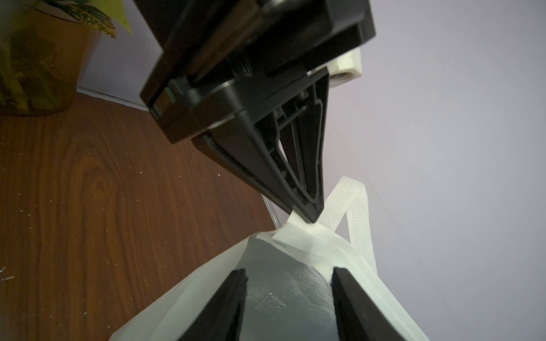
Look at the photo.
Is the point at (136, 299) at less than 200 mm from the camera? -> Nope
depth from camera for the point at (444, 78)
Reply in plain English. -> The camera is 404 mm from the point at (444, 78).
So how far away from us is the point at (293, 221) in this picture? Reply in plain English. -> 131 mm from the camera.
